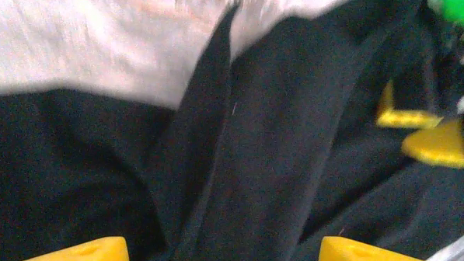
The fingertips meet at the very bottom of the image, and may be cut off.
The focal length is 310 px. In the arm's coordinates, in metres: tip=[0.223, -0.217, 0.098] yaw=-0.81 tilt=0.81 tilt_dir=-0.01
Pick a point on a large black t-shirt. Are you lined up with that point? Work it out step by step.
Large black t-shirt: pixel (54, 185)
Going straight down, the gripper lands at: (130, 220)
Error right in the picture ≈ -0.037 m
Error up in the picture ≈ 0.019 m
Picture right, in the arm's axes = (cos(yaw), sin(yaw)) = (cos(-0.81), sin(-0.81)) = (0.689, -0.724)
Picture up, in the arm's axes = (-sin(yaw), cos(yaw)) = (0.724, 0.689)
Move = error right * picture right + error up * picture up = -0.037 * (0.689, -0.724) + 0.019 * (0.724, 0.689) = (-0.012, 0.040) m
Goal = tip + move = (0.223, -0.217) + (-0.012, 0.040) = (0.211, -0.177) m
Distance to move = sqrt((-0.012)^2 + 0.040^2) = 0.042 m
Lined up (within 0.02 m)? 0.042 >= 0.02, so no
